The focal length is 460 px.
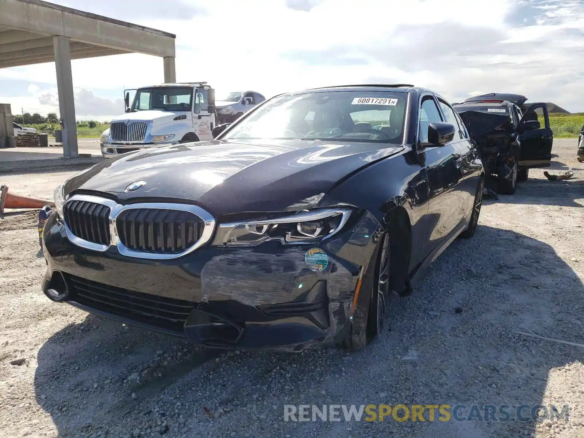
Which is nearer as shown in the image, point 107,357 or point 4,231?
point 107,357

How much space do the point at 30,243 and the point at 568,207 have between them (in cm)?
718

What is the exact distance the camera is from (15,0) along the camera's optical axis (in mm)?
15727

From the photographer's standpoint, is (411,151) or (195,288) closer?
(195,288)

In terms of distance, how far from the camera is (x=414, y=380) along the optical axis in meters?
2.39

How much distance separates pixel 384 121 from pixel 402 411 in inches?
81.2

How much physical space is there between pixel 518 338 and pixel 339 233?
156 cm

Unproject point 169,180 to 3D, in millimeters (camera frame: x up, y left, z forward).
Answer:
(194, 614, 2322)

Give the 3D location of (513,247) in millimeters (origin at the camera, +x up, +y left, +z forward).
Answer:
(-302, -2326, 4863)

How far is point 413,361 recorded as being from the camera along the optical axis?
102 inches

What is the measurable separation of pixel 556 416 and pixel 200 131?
1162cm

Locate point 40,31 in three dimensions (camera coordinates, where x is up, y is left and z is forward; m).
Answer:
(6.76, 9.06, 16.62)

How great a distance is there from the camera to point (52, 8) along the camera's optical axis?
55.3 ft

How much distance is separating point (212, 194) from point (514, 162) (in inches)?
283

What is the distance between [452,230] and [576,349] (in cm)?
155

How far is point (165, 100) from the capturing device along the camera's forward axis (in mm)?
12539

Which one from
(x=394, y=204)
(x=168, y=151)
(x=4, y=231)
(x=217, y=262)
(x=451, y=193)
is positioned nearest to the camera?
(x=217, y=262)

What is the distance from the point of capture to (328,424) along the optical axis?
6.75ft

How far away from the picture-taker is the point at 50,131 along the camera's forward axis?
147 feet

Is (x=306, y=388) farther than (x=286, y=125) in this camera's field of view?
No

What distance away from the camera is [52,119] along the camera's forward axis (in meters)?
72.8

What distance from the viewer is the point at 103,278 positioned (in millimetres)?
2318

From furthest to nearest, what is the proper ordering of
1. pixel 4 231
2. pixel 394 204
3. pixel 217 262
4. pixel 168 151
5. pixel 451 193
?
pixel 4 231 > pixel 451 193 > pixel 168 151 > pixel 394 204 > pixel 217 262
